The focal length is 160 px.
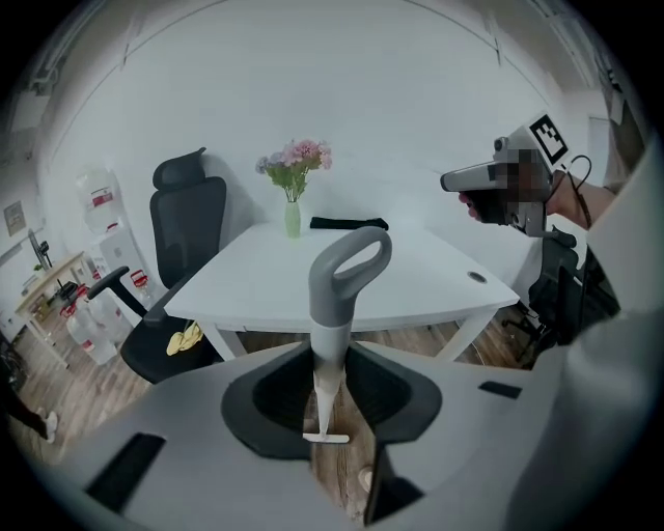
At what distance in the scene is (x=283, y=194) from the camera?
69.6cm

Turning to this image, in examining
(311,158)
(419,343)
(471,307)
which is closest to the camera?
(471,307)

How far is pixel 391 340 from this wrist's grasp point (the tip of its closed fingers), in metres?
1.295

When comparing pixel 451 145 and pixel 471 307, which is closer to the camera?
pixel 471 307

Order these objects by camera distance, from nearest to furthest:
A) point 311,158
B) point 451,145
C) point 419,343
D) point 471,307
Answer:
point 471,307
point 311,158
point 451,145
point 419,343

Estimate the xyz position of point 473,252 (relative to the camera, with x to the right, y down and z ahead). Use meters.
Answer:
(1.076, -0.097, 0.931)

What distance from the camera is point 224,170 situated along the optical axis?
0.604 meters

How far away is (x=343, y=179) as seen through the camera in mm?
676

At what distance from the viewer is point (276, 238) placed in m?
0.575

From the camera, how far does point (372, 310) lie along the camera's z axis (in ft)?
0.916

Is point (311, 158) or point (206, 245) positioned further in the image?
point (206, 245)

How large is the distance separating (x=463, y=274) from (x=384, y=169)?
568 millimetres

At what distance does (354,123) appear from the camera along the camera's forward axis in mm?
540

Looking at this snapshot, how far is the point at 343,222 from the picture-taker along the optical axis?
0.748 m

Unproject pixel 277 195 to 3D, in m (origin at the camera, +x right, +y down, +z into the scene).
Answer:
(-0.254, -0.338, 0.697)

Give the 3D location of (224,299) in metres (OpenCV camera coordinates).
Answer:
(-0.217, 0.070, 0.282)

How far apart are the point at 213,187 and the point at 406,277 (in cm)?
79.7

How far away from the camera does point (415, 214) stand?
0.774m

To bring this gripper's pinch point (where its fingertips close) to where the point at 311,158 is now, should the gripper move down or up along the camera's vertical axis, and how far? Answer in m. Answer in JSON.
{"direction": "up", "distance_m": 0.363}

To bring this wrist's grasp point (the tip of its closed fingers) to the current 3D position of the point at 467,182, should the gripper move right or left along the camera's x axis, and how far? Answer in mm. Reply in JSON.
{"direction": "right", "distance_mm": 167}

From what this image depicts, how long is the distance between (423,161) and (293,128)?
636 mm

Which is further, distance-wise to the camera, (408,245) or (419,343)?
(419,343)

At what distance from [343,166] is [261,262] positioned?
561mm

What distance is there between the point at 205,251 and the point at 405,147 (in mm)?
1051

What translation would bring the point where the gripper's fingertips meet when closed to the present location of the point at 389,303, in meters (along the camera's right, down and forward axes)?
(0.110, 0.023, 0.186)

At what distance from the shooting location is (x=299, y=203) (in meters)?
0.726

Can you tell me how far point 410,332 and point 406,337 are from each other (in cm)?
7.8
